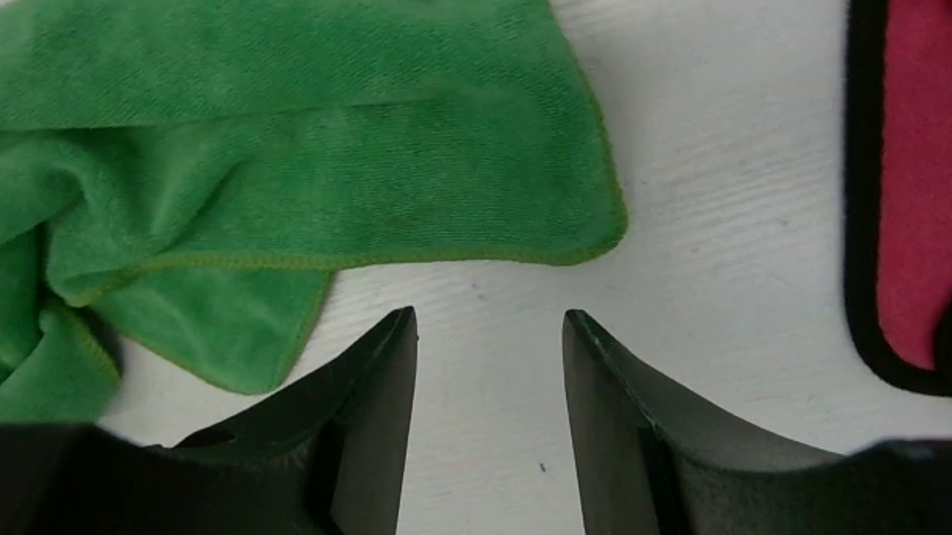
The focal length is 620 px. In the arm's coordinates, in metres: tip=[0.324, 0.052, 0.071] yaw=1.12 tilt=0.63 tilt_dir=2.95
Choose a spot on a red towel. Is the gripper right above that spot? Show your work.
Red towel: at (919, 147)
Going straight down, the gripper lands at: (520, 261)
Gap right in the picture ≈ 0.114 m
Gap up in the picture ≈ 0.040 m
Picture right, in the arm's axes = (cos(yaw), sin(yaw)) = (cos(1.12), sin(1.12)) = (0.436, 0.900)
Picture up, in the arm's axes = (-sin(yaw), cos(yaw)) = (-0.900, 0.436)
Move = gap right * picture right + gap up * picture up = 0.114 * (0.436, 0.900) + 0.040 * (-0.900, 0.436) = (0.014, 0.120) m
New position = tip + move = (0.324, 0.052) + (0.014, 0.120) = (0.338, 0.172) m
Distance to move = sqrt(0.014^2 + 0.120^2) = 0.121 m
Lined up (within 0.02 m)? 0.121 >= 0.02, so no
